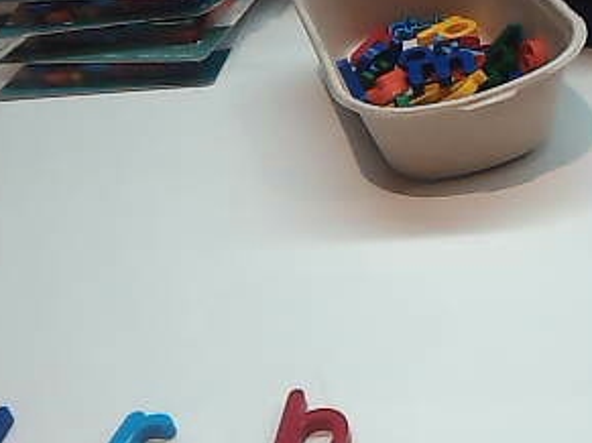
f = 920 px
Q: How far back from the lens is the bowl at (x=436, y=55)?
A: 45.7 centimeters.
Q: Distance from the bowl at (x=436, y=55) to pixel (x=273, y=112)?
A: 9.4 centimeters.
Q: What's the distance between pixel (x=70, y=3) and pixel (x=234, y=340)?
A: 32.0 centimeters.
